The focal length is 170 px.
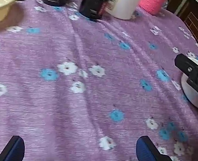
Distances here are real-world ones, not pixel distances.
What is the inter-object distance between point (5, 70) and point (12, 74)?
1.3cm

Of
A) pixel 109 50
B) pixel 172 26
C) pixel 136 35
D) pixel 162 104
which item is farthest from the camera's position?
pixel 172 26

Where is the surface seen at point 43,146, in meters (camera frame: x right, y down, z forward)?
(-0.057, 0.069, 0.162)

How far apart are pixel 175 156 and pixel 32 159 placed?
202 mm

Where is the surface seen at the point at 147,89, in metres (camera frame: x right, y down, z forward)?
(0.084, 0.015, 0.283)

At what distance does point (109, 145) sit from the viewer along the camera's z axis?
7.51 inches

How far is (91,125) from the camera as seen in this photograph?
0.651ft

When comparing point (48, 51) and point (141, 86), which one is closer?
point (48, 51)

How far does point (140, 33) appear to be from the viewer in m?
0.41

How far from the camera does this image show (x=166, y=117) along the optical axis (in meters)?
0.26

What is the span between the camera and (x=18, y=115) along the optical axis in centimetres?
17.2

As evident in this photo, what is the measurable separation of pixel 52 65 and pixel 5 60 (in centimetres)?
6.9

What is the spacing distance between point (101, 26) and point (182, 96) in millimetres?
224

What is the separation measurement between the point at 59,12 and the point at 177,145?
0.34 m

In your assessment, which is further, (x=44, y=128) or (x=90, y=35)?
(x=90, y=35)

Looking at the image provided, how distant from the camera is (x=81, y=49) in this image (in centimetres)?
27.9

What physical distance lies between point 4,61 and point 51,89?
0.08 meters

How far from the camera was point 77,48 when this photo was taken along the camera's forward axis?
0.28 metres

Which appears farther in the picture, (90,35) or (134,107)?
(90,35)

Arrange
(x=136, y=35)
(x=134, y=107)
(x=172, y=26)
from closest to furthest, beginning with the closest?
(x=134, y=107)
(x=136, y=35)
(x=172, y=26)

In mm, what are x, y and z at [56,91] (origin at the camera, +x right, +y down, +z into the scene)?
(-54, 14, 210)

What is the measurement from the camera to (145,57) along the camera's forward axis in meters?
0.33

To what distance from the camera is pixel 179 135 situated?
0.25 metres
